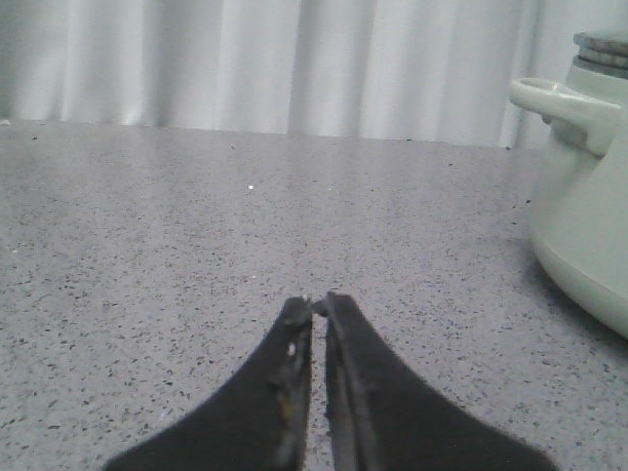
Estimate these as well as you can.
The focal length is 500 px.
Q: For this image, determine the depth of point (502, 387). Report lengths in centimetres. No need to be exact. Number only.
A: 24
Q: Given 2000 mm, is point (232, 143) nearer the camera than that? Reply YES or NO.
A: YES
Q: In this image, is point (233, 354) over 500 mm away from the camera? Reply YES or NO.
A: NO
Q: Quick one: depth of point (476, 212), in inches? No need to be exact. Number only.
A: 18
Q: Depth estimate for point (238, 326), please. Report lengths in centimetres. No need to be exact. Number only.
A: 28
